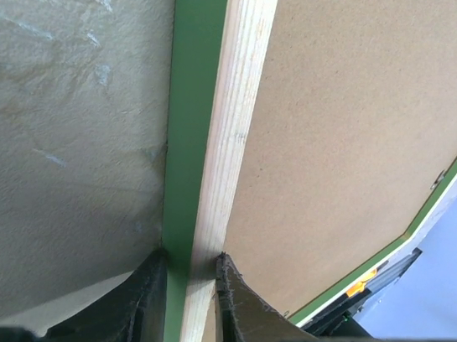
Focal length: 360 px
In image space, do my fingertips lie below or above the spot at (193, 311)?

above

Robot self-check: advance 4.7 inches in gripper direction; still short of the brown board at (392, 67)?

no

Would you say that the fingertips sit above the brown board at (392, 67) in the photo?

no

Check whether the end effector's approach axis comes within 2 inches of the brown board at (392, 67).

no

